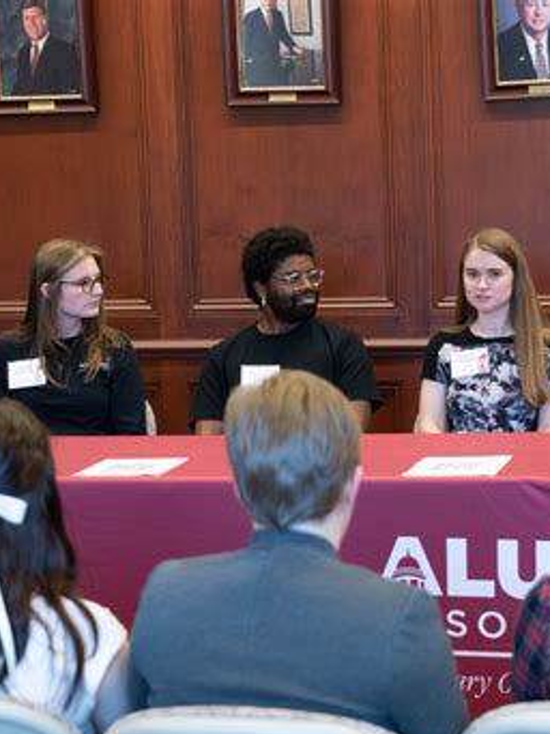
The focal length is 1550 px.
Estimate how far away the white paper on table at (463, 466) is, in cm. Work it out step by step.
Edges: (410, 467), (505, 466)
Actual span ≈ 21.3 cm
Span in pixels = √((505 - 410)² + (467 - 466)²) = 95 px
Distance = focal length × actual span / span in pixels = 1550 × 21.3 / 95 = 347.5 cm
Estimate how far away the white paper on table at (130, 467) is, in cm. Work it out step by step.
Edges: (82, 469), (179, 466)
Actual span ≈ 22.7 cm
Span in pixels = √((179 - 82)² + (469 - 466)²) = 97 px
Distance = focal length × actual span / span in pixels = 1550 × 22.7 / 97 = 362.7 cm
